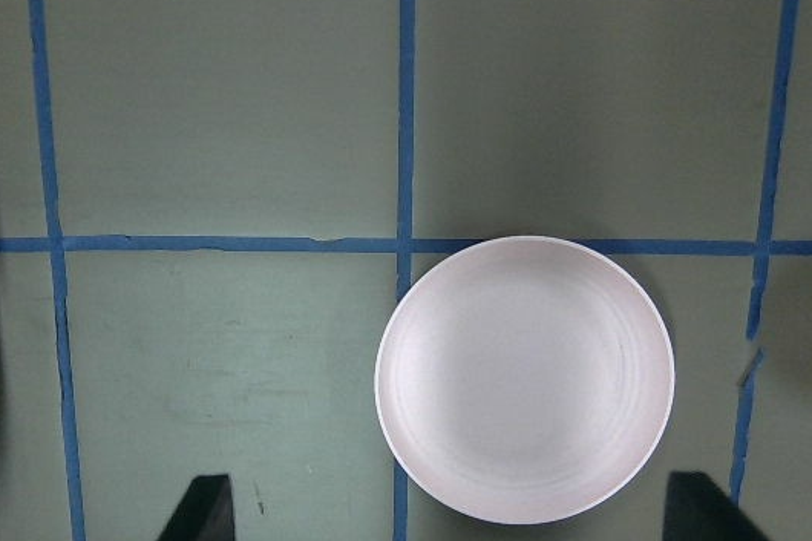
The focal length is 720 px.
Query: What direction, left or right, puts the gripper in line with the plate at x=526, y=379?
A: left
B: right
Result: B
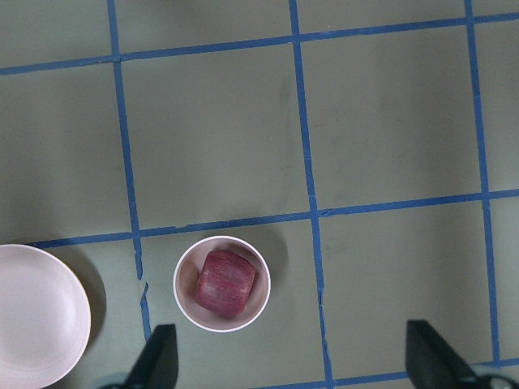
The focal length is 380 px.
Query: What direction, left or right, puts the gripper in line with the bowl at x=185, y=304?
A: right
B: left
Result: B
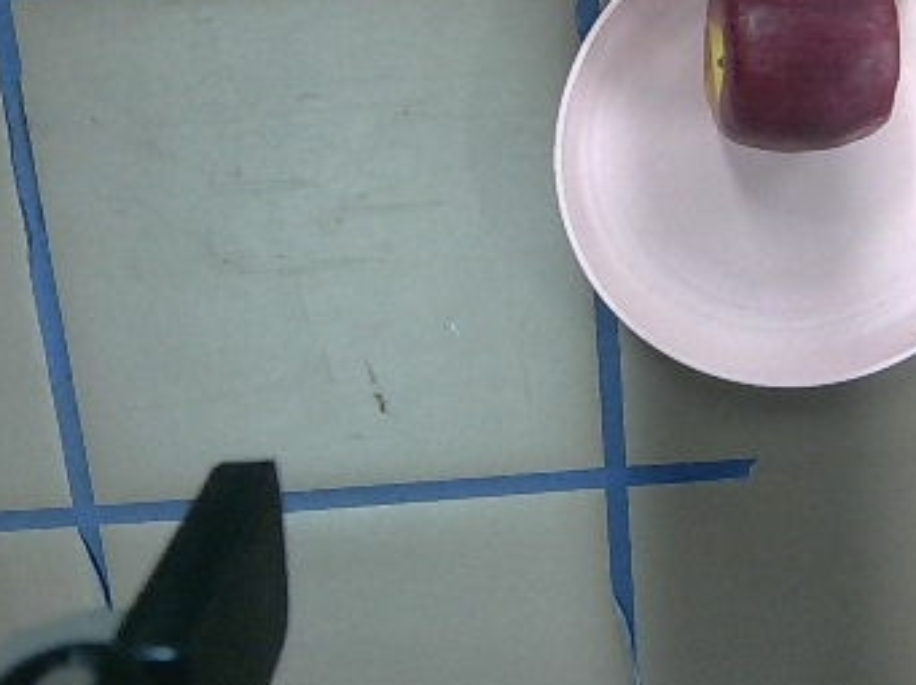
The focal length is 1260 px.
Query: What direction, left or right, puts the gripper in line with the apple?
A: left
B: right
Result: B
